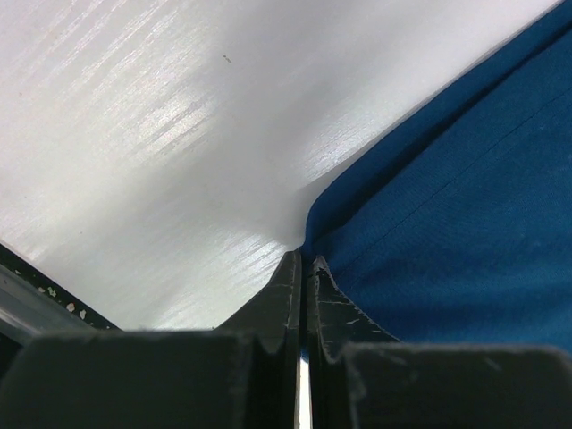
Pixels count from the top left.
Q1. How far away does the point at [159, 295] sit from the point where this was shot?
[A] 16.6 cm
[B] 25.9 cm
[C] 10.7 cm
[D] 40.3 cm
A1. [A]

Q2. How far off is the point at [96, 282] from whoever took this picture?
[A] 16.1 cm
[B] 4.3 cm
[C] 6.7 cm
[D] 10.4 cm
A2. [A]

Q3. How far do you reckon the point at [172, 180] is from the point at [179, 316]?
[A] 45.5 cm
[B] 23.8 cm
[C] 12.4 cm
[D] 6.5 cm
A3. [D]

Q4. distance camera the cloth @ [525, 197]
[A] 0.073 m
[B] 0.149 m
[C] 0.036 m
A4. [B]

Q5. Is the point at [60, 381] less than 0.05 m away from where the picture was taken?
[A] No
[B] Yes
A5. [B]

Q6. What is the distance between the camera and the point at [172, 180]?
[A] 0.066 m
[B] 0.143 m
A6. [B]

